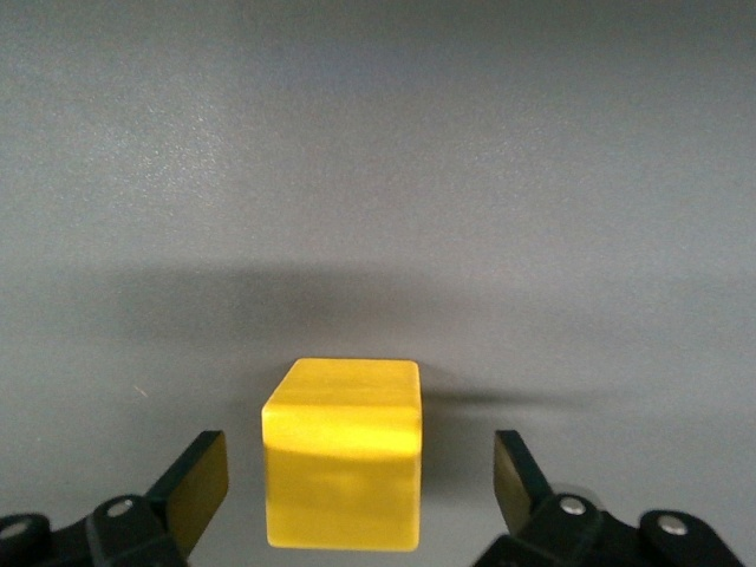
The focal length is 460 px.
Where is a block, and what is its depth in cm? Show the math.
Position in the image: (344, 455)
Edge pixels: (265, 454), (421, 454)
Size in pixels = 421 - 265 = 156 px
Actual size ≈ 4.6 cm
Depth = focal length * actual size / size in pixels = 460 * 4.6 / 156 = 13.6 cm
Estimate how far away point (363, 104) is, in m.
0.171
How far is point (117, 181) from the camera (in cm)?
17.8
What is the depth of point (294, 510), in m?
0.137
